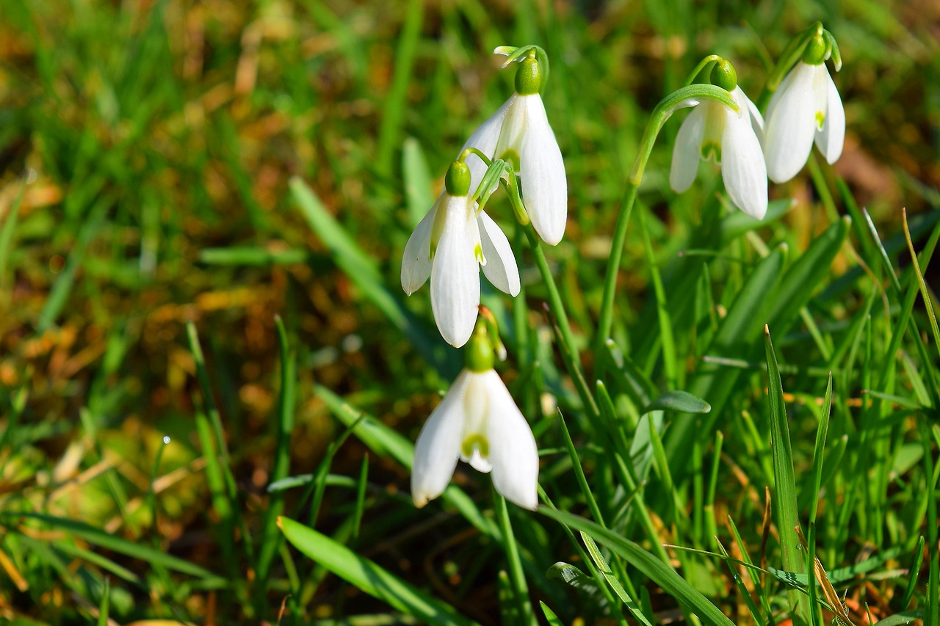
[request] Tell me if the flower stem seen at (x=634, y=185) is nearer to the camera than 40 cm.
A) No
B) Yes
[reply] B) Yes
[request] Measure the straight-line distance from the snowdrop flower head seen at (x=527, y=151) to the flower stem seen at (x=634, y=185).
A) 2.0 cm
B) 0.9 cm
[reply] A) 2.0 cm
[request] Guess how far the grass blade seen at (x=784, y=481) is from the lens.
A) 34.0 cm
B) 18.8 cm
C) 10.4 cm
D) 5.7 cm
[reply] B) 18.8 cm
[request] Which has the larger distance to the camera, the spot at (x=725, y=401) or the snowdrop flower head seen at (x=527, y=151)?
A) the snowdrop flower head seen at (x=527, y=151)
B) the spot at (x=725, y=401)
[reply] B) the spot at (x=725, y=401)
